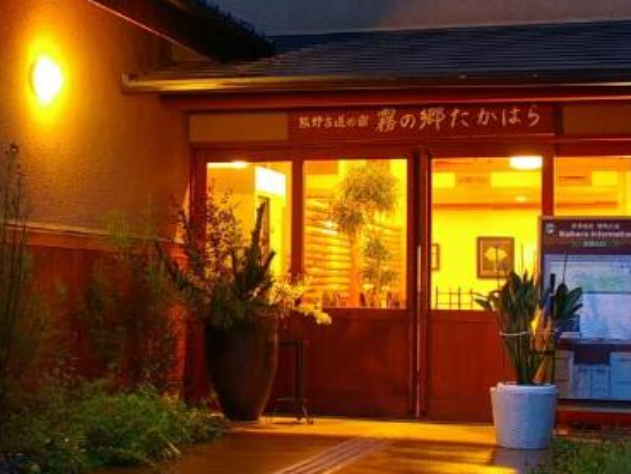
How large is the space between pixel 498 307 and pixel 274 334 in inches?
77.2

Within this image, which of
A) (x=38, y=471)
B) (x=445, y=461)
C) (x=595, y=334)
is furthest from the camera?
(x=595, y=334)

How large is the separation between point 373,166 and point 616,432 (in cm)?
302

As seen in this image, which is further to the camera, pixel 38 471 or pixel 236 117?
pixel 236 117

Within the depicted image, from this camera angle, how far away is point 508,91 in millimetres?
12566

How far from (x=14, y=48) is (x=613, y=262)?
528 centimetres

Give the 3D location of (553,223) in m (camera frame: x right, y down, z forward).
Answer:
(1.96, -0.13, 12.48)

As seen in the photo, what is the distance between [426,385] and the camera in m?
13.1

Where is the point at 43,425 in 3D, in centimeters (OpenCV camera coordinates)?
(-166, 115, 888)

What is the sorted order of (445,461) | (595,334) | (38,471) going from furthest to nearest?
(595,334) > (445,461) > (38,471)

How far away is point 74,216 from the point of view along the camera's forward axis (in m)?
11.2

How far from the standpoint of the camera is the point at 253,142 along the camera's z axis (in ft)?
43.9

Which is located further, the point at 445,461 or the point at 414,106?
the point at 414,106

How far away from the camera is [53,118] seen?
10.8 metres

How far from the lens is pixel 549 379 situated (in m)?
11.6

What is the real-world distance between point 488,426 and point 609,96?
295 cm

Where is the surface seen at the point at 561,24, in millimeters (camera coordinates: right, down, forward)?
(2210, -1922, 13409)

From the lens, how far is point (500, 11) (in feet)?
44.9

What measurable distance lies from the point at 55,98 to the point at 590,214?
4681 millimetres

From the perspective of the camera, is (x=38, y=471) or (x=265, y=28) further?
(x=265, y=28)

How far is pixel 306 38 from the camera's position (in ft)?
45.4

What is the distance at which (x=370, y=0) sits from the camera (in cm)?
1396

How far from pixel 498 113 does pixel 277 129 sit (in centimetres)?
198
